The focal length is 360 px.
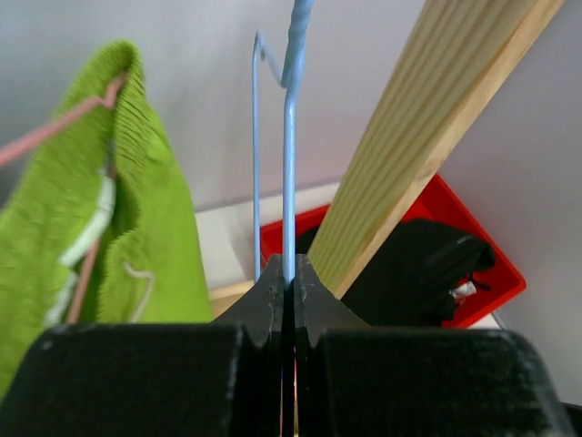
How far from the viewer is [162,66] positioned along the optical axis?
0.402 m

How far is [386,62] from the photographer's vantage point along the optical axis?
541mm

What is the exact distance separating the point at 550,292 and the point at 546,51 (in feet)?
1.393

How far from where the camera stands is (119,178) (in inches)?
9.61

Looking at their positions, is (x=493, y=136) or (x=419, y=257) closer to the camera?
(x=419, y=257)

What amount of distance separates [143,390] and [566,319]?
82.0 cm

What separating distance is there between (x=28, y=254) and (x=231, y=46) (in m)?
0.334

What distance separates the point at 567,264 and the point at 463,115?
0.643m

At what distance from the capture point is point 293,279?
116mm

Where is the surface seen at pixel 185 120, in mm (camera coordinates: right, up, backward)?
(-146, 134, -481)

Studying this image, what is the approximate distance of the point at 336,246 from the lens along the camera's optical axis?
0.265 m

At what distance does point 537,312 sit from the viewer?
695mm

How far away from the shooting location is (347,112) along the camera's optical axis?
1.990 ft

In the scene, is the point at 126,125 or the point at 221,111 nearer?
the point at 126,125

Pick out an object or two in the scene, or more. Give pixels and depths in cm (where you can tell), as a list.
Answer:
- empty blue hanger (289, 182)
- lime green shorts (136, 228): 23.4 cm

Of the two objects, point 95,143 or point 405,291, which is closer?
point 95,143

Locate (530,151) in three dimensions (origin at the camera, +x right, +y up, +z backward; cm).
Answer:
(42.6, 12.3, -63.7)

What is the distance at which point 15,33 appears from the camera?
1.053 ft
